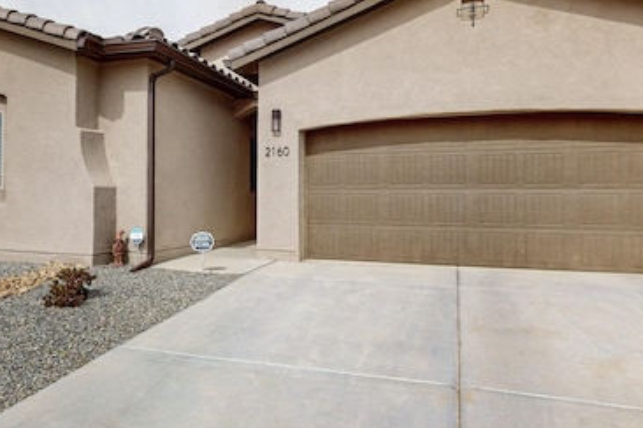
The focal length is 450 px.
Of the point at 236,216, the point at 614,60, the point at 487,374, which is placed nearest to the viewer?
the point at 487,374

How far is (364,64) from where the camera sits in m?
7.66

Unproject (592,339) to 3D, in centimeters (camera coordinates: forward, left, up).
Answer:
(438, -254, -116)

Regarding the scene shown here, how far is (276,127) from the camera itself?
26.7 feet

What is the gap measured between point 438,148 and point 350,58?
2.19 m

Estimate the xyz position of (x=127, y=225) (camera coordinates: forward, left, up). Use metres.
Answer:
(7.89, 3.51, -0.18)

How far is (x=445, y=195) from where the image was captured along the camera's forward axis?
301 inches

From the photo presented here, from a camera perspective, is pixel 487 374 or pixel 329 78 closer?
pixel 487 374

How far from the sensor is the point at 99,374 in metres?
3.56

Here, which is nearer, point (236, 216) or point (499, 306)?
point (499, 306)

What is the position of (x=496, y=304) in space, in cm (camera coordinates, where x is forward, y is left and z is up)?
(544, -205, -105)

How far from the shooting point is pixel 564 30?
270 inches

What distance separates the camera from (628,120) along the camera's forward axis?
6.95 metres

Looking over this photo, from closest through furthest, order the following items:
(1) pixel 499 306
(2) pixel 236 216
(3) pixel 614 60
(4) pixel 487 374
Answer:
(4) pixel 487 374 < (1) pixel 499 306 < (3) pixel 614 60 < (2) pixel 236 216

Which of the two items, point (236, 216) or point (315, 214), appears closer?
point (315, 214)

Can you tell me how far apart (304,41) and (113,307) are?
18.0ft

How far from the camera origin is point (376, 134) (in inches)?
312

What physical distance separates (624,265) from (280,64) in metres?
6.56

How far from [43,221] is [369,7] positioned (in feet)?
22.3

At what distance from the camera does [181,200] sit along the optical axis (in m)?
8.78

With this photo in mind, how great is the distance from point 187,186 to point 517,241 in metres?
6.18

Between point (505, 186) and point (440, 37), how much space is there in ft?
8.77

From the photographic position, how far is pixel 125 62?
779cm
